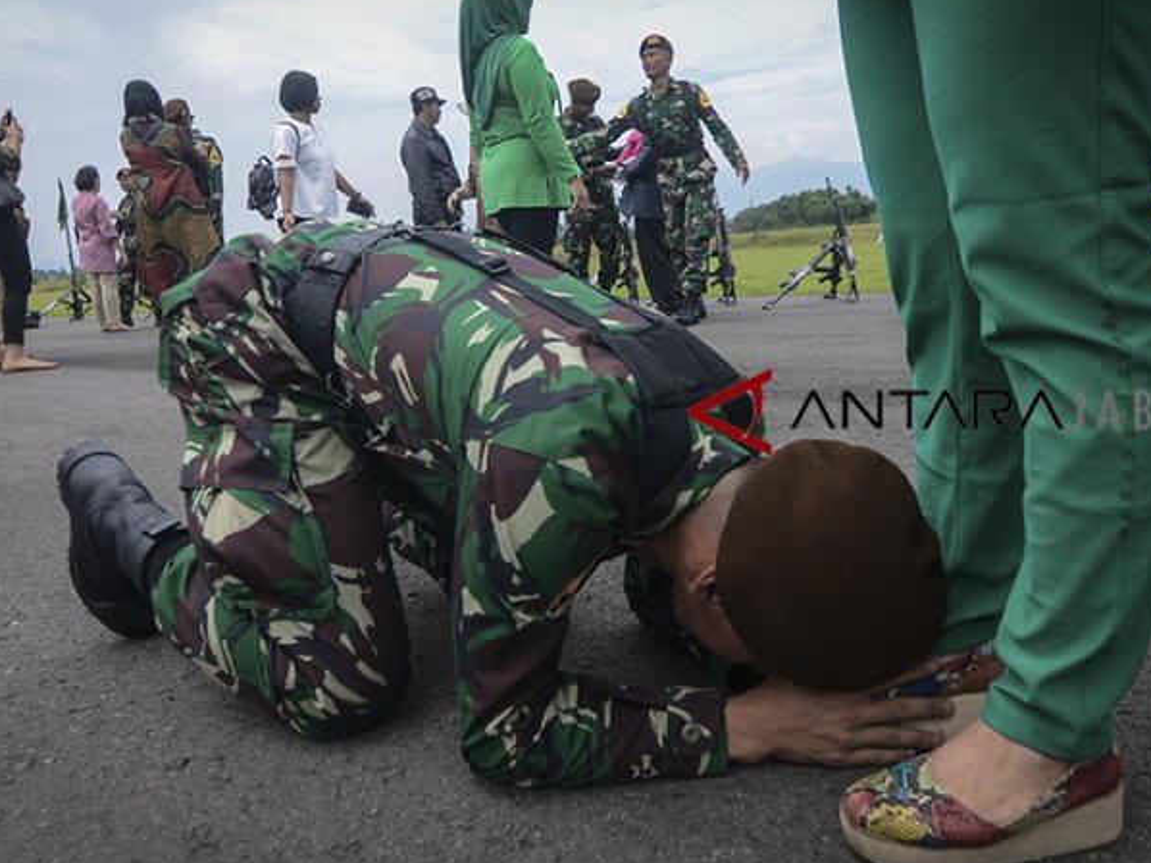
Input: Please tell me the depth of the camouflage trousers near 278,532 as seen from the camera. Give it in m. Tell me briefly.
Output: Somewhere near 1.39m.
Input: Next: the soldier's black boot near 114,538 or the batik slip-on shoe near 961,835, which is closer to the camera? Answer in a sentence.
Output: That's the batik slip-on shoe.
